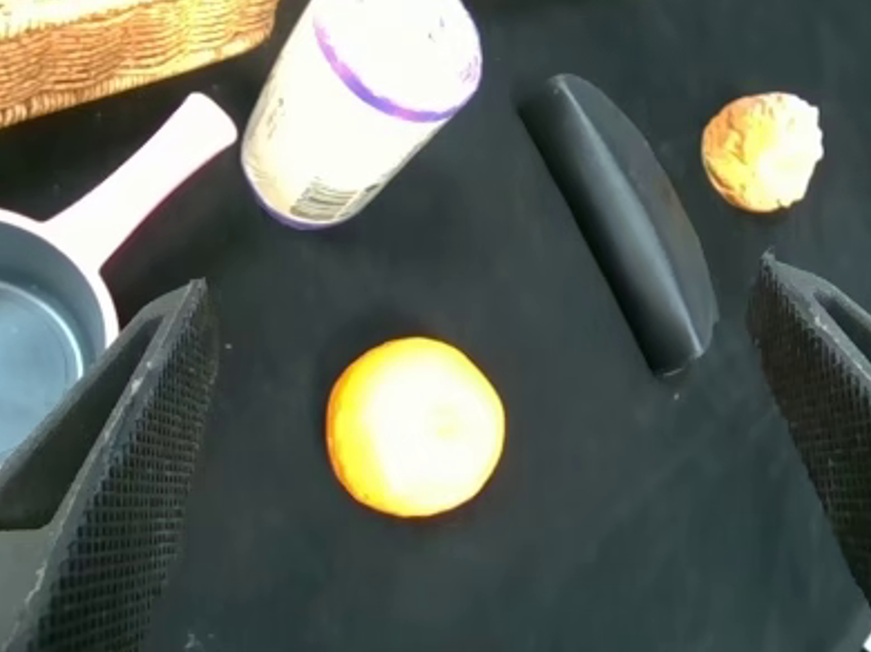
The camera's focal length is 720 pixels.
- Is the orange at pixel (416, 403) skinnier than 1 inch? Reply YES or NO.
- NO
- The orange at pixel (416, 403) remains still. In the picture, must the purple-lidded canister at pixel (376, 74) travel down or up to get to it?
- Down
